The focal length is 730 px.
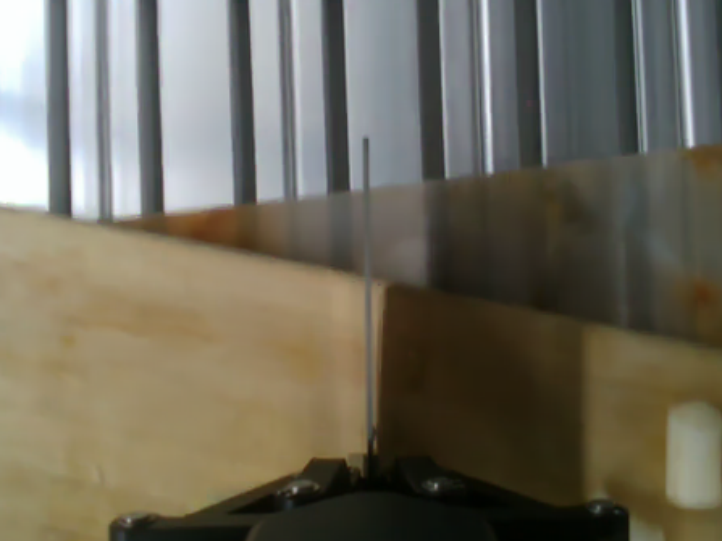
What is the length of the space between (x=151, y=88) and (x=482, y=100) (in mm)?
141

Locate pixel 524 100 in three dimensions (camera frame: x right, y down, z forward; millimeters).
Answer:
(67, -70, 298)

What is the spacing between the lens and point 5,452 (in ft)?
0.974

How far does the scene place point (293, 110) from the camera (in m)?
0.309

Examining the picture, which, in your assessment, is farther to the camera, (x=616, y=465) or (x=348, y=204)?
(x=348, y=204)

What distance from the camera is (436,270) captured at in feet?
0.975

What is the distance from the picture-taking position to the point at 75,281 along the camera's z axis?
29.6cm

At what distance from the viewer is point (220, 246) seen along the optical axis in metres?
0.295

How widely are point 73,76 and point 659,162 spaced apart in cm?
24.8

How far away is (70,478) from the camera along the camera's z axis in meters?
0.294

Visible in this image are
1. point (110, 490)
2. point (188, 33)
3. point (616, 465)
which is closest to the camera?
point (616, 465)

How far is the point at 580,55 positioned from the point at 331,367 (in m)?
0.162

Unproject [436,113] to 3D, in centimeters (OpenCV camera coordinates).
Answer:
(3.2, -6.5, 30.2)

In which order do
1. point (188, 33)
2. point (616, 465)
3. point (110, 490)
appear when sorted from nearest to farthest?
point (616, 465) → point (110, 490) → point (188, 33)

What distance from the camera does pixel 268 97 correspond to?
12.20 inches

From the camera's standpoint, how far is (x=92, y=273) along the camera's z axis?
29.5 cm

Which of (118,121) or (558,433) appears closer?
(558,433)

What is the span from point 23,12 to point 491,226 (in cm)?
22.2

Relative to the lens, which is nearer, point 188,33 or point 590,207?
point 590,207

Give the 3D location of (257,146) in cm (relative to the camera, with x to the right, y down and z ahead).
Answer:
(-4.4, -5.3, 31.0)

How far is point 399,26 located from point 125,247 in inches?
5.68

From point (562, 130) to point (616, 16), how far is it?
0.051 metres

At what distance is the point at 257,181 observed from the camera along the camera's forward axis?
12.16 inches
